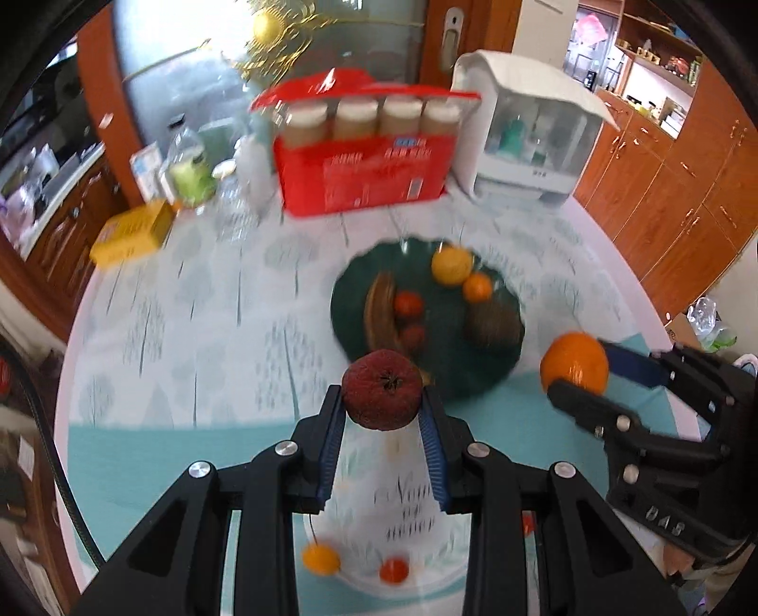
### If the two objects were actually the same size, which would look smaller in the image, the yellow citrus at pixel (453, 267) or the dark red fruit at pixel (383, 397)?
The yellow citrus.

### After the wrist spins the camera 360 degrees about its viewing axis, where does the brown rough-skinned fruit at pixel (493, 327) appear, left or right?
Right.

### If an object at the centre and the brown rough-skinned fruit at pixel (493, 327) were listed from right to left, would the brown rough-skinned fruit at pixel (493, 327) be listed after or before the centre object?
Before.

